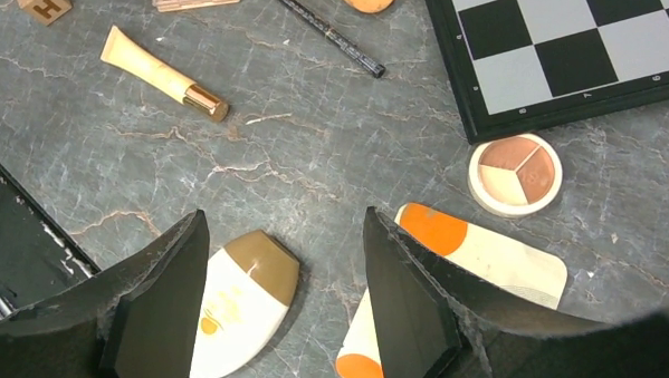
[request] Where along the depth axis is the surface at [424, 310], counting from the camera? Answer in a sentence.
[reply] The surface at [424, 310] sits 87 mm from the camera.
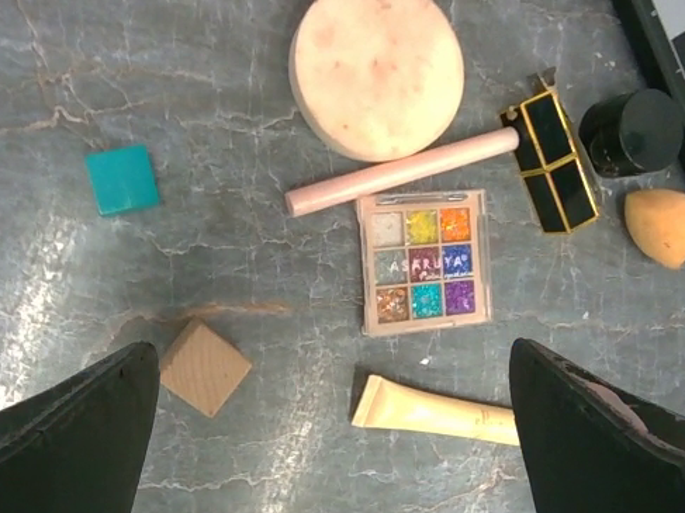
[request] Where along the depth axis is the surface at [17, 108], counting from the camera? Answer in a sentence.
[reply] The surface at [17, 108] sits 260 mm from the camera.
